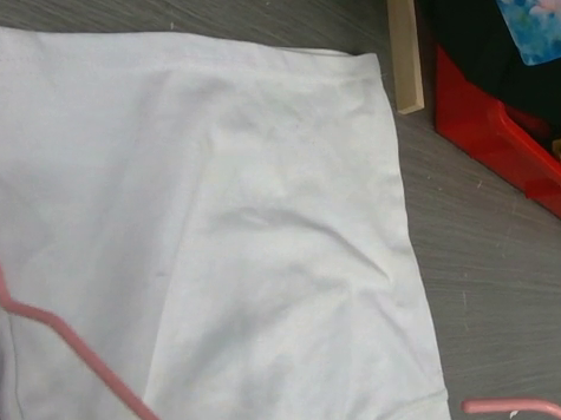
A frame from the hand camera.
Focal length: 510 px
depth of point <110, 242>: 9.9 in.
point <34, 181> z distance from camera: 9.0 in.
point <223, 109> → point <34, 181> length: 3.9 in.
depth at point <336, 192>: 13.9 in.
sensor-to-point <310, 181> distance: 13.2 in.
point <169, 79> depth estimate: 10.2 in.
